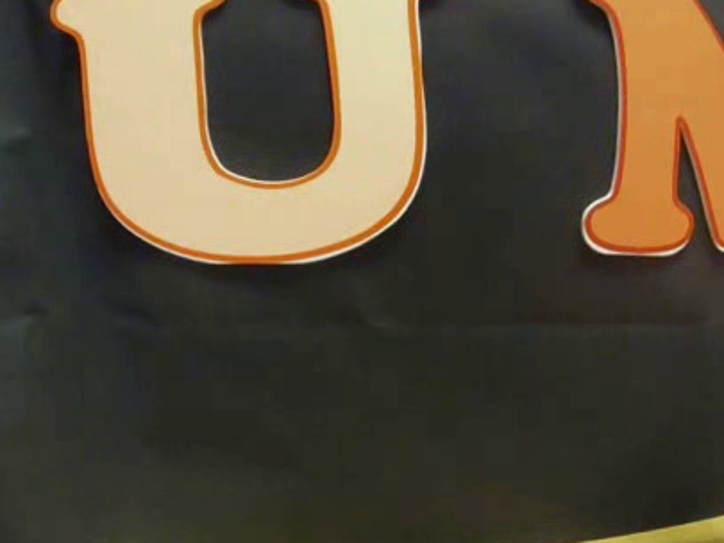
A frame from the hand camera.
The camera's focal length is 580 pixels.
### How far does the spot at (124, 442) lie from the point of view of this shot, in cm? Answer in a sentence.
The spot at (124, 442) appears at a camera distance of 50.4 cm.

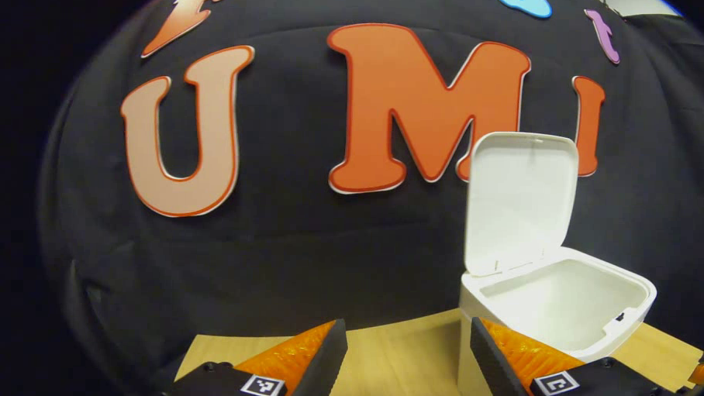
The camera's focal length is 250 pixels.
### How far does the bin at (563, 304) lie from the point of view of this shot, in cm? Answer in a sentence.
The bin at (563, 304) appears at a camera distance of 24.8 cm.

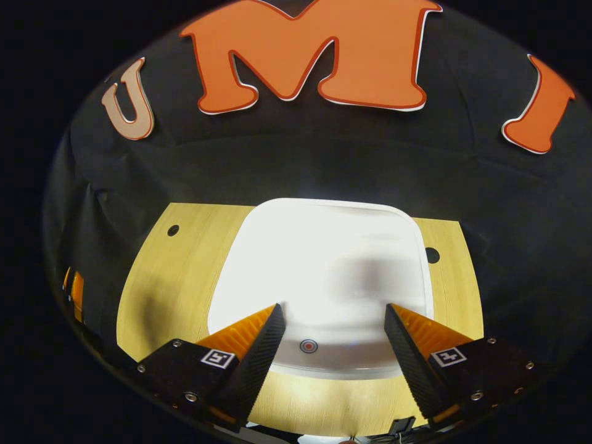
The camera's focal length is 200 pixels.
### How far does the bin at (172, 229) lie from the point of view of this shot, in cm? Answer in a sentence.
The bin at (172, 229) appears at a camera distance of 62.2 cm.

